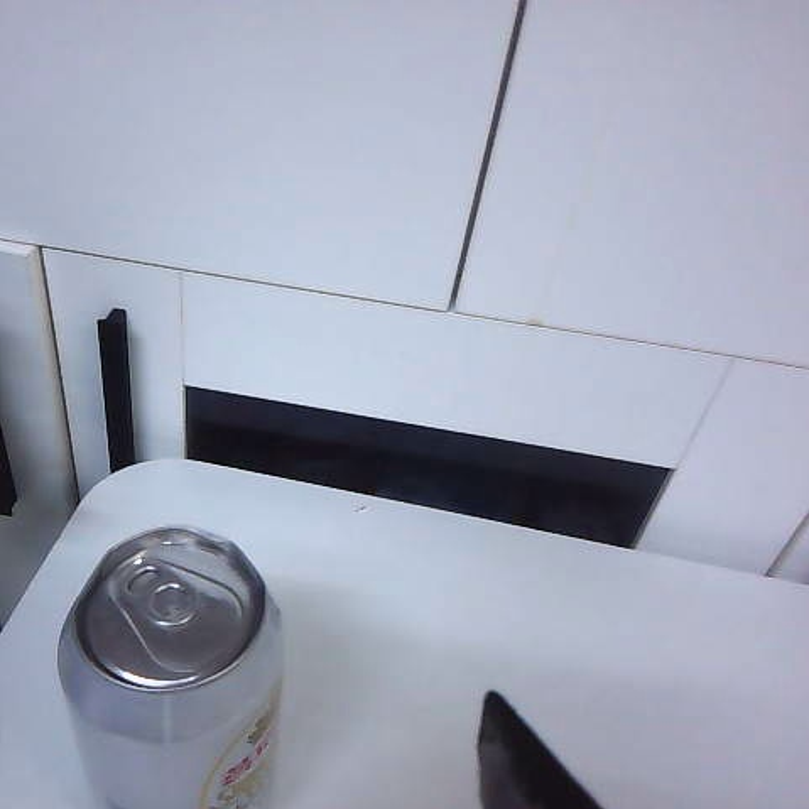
Input: How far left or right should I steer the arm to line up with the can near x=173, y=676?
A) right by 2.6 centimeters B) left by 2.6 centimeters
Output: B
Input: Along the approach vector, what's the offset from the TCP to the can near x=173, y=676?
A) 15.0 centimeters B) 6.8 centimeters
Output: B
